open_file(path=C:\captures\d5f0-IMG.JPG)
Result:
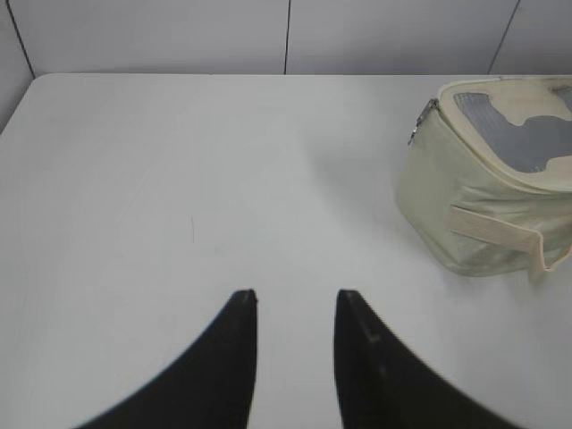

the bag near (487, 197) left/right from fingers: right 16 cm
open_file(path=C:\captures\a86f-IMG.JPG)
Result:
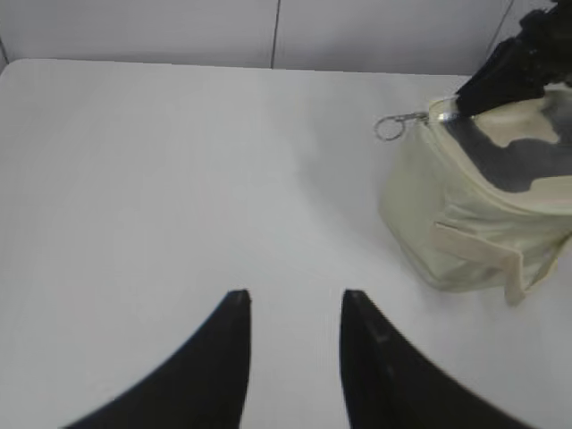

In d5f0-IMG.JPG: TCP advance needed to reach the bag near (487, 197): 25 cm
